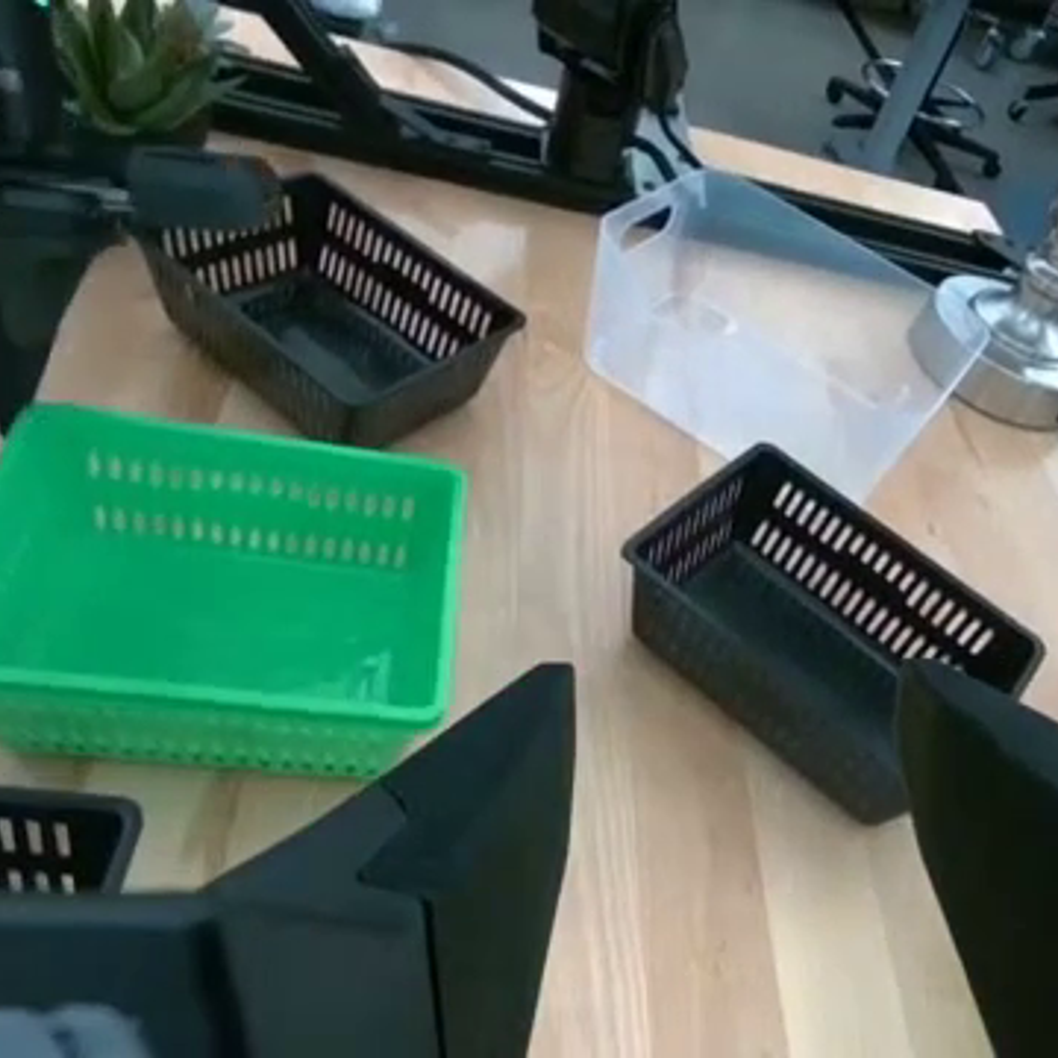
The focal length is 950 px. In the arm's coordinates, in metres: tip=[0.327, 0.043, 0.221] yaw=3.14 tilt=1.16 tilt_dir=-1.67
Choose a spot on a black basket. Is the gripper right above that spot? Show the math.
Black basket: pixel (792, 601)
Where the gripper would land: below the image
Gap right in the image ≈ 0.113 m
Gap up in the image ≈ 0.230 m
Image right, in the arm's axes = (cos(yaw), sin(yaw)) = (cos(3.14), sin(3.14)) = (-1.000, 0.002)
Image up, in the arm's axes = (-sin(yaw), cos(yaw)) = (-0.002, -1.000)
Move = gap right * image right + gap up * image up = 0.113 * (-1.000, 0.002) + 0.230 * (-0.002, -1.000) = (-0.113, -0.230) m
Goal = tip + move = (0.327, 0.043) + (-0.113, -0.230) = (0.214, -0.187) m
Distance to move = sqrt((-0.113)^2 + (-0.230)^2) = 0.256 m
Lined up (within 0.02 m)? 0.256 >= 0.02, so no
